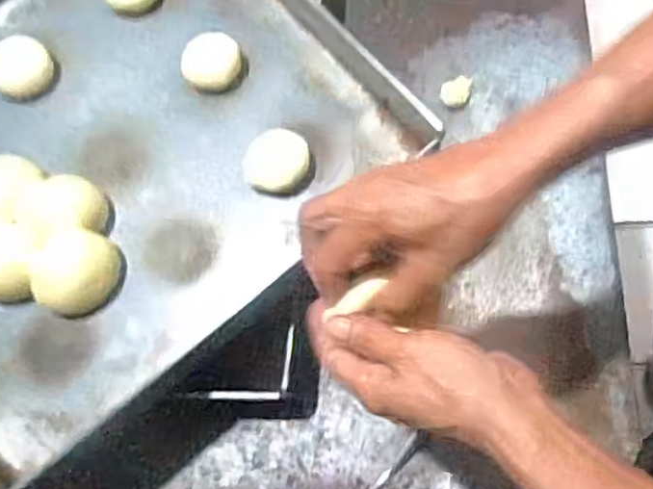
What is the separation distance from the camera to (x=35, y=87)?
0.699m

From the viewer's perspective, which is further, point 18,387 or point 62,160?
point 62,160

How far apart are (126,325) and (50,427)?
0.326 ft

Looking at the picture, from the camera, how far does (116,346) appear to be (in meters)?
0.625

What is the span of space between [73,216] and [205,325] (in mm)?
146

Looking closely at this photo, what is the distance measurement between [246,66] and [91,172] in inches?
6.91

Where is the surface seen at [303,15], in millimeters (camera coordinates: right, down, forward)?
(-17, -225, 700)

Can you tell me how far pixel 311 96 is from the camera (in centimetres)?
67.3

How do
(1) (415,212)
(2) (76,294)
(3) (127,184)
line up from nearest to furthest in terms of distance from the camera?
(1) (415,212), (2) (76,294), (3) (127,184)

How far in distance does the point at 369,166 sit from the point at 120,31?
0.957 feet

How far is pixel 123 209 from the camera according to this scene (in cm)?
66.7

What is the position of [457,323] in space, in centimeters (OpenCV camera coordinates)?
(12.6, 7.5, 63.0)

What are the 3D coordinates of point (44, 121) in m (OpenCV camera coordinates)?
(-0.261, -0.116, 0.715)

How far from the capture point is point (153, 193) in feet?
2.183

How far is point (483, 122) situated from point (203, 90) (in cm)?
27.6

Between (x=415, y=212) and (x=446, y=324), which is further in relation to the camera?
(x=446, y=324)

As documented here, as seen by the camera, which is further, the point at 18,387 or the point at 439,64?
the point at 439,64

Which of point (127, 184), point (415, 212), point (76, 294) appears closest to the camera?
point (415, 212)

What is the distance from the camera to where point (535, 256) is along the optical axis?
646mm

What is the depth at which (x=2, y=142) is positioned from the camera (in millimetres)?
719

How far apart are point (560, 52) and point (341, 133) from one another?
0.254m

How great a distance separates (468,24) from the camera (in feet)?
2.414

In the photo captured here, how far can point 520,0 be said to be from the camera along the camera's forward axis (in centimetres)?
73.7
